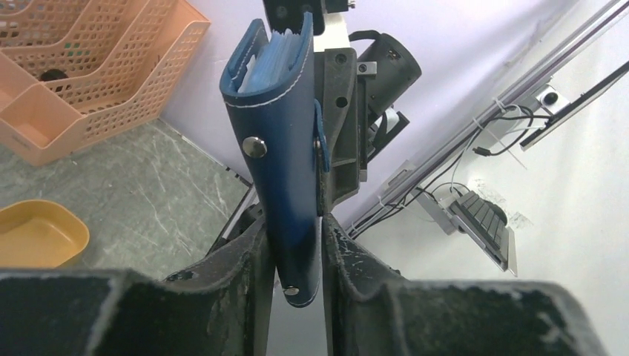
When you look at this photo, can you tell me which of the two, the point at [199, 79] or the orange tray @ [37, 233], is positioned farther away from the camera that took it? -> the point at [199, 79]
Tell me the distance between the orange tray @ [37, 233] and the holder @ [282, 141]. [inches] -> around 20.2 inches
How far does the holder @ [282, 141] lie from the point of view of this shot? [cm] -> around 9.5 centimeters
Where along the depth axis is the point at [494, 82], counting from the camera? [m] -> around 0.746 meters
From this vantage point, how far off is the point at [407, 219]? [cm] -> around 107.6 centimeters
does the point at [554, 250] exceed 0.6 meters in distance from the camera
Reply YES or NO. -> YES
